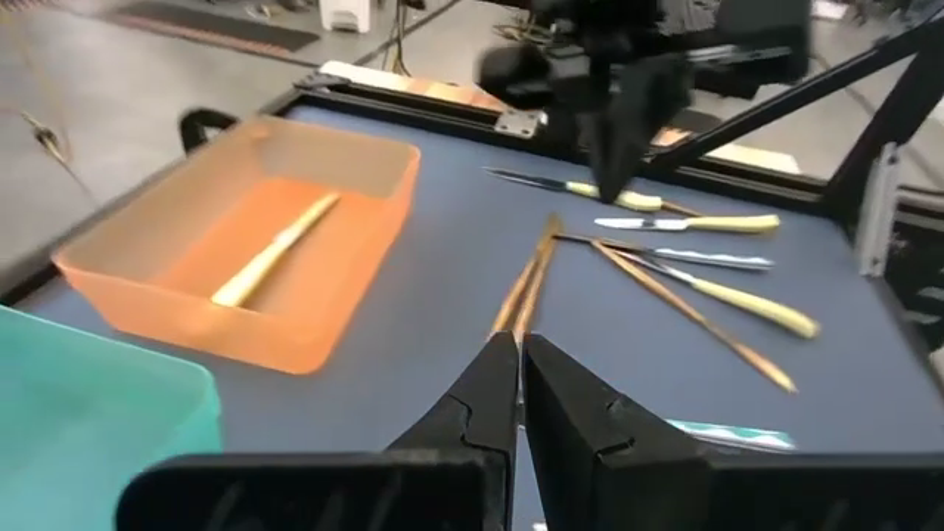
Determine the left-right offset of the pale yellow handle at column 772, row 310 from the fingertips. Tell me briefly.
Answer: Best guess: 26.0 cm to the right.
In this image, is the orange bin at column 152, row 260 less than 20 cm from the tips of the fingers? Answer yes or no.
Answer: No
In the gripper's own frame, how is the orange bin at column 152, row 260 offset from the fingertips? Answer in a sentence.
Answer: Shift 27.6 cm to the left, 6.9 cm down and 26.9 cm forward.
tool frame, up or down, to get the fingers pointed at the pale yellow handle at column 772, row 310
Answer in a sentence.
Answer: Move down.
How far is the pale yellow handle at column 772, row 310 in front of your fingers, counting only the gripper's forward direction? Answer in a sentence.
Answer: That'd be 30.0 cm.
